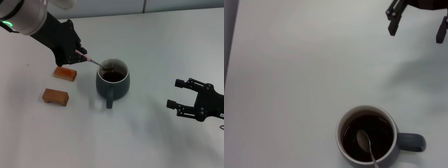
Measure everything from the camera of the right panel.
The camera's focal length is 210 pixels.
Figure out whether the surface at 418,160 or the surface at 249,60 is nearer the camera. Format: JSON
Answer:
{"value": "surface at 418,160"}
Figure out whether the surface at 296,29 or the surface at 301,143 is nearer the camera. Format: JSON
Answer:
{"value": "surface at 301,143"}
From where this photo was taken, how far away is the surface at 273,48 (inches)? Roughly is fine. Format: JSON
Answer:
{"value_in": 20}
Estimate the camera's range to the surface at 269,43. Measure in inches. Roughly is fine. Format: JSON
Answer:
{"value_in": 20}
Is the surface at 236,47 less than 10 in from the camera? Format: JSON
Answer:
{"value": false}
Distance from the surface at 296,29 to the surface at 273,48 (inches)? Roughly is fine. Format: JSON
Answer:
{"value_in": 3}
